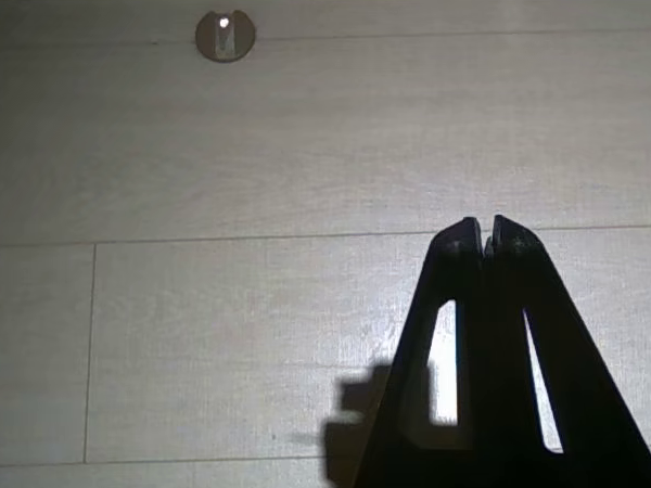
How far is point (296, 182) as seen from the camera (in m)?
0.67

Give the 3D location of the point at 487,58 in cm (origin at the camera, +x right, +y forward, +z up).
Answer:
(15.7, 67.0, 17.8)

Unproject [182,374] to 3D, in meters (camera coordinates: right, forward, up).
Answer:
(-0.124, 0.652, -0.117)

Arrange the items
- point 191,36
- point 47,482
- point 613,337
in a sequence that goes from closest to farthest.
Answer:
point 613,337, point 47,482, point 191,36

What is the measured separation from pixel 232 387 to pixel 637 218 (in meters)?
0.40

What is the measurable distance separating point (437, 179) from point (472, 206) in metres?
0.04

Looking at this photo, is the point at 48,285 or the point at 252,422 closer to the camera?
the point at 252,422

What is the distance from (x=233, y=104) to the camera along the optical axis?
0.70 meters

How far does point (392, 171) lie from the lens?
0.66 m

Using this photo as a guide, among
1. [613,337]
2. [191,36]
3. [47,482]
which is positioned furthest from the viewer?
[191,36]

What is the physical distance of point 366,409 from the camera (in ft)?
2.05

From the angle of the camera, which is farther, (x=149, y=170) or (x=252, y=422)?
(x=149, y=170)

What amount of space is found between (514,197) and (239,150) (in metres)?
0.26

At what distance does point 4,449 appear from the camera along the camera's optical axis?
66.2 centimetres

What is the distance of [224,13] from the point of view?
71.4 cm

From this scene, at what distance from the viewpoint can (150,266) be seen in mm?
676

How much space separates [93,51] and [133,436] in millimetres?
369

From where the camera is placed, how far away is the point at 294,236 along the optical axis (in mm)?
663

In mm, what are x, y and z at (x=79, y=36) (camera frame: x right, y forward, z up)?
(-234, 732, 201)

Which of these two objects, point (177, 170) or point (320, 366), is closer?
point (320, 366)

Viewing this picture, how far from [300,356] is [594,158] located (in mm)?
326

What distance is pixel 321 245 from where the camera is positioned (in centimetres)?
65.8

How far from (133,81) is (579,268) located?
1.502 feet
